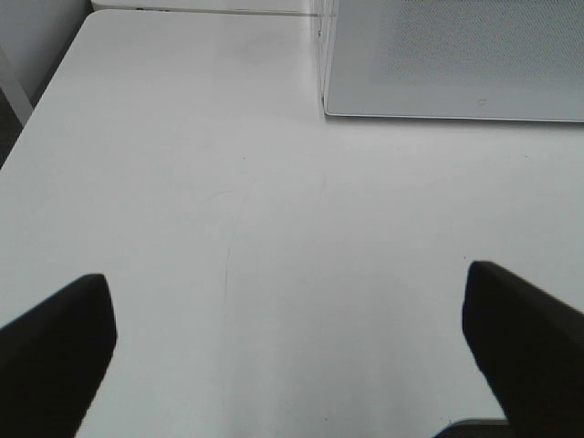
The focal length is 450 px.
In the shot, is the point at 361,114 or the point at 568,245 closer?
the point at 568,245

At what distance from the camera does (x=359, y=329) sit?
1.166 feet

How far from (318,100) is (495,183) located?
0.219m

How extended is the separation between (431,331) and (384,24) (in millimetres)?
276

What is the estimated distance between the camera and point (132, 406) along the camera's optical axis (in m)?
0.314

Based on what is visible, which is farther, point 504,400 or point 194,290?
point 194,290

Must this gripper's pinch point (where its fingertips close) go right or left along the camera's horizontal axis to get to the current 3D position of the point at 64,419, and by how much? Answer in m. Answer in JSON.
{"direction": "left", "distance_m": 0.048}

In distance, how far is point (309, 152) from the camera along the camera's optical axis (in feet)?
1.597

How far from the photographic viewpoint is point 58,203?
433 mm

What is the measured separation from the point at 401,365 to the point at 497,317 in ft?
0.833

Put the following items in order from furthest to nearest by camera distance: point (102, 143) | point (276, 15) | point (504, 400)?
1. point (276, 15)
2. point (102, 143)
3. point (504, 400)

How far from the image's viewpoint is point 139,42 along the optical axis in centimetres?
62.3

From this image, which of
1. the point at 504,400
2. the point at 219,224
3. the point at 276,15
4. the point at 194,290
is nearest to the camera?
the point at 504,400

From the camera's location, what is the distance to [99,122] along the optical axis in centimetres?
51.4

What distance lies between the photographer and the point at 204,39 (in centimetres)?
63.1

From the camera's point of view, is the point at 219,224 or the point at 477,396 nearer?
the point at 477,396

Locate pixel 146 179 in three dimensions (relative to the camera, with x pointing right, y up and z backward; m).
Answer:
(-0.146, 0.020, -0.458)

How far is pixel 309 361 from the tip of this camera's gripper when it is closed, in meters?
0.235

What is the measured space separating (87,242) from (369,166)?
28.2cm

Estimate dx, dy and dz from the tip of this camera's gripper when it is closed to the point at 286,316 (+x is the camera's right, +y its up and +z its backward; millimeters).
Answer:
(-3, -62, -241)

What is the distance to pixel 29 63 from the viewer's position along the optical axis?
0.587 meters

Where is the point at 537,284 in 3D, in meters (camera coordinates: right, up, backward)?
(0.210, -0.072, -0.385)

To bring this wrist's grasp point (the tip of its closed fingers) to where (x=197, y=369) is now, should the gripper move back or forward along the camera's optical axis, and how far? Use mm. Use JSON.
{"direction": "forward", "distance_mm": 211}

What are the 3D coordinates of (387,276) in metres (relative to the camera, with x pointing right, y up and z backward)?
(0.083, -0.066, -0.388)

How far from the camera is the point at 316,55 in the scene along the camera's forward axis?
24.01 inches

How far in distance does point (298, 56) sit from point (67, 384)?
1.850ft

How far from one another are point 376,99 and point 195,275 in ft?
0.870
